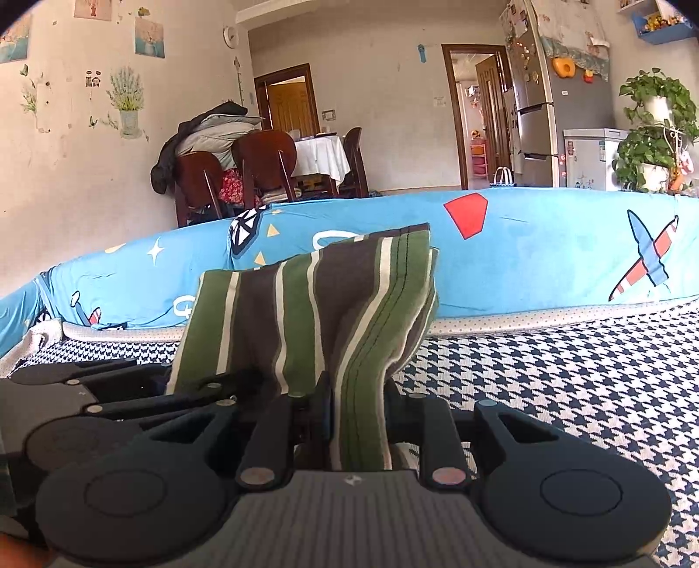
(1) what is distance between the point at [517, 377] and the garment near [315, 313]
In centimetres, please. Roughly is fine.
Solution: 25
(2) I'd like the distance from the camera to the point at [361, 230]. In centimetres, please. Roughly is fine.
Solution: 44
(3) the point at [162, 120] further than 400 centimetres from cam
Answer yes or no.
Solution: No
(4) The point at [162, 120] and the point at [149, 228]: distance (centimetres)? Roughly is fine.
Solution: 73
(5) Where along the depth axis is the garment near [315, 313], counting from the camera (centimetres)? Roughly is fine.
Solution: 17
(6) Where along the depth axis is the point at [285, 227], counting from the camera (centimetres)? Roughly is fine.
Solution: 46
